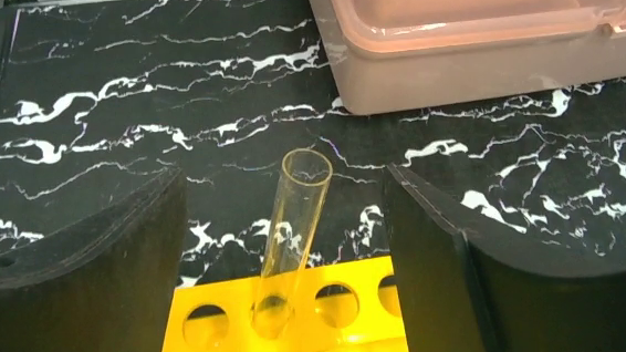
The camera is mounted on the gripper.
Q1. Is the fingertip distance to the tall tube shorter than 5.8 cm? Return a boolean.
A1. false

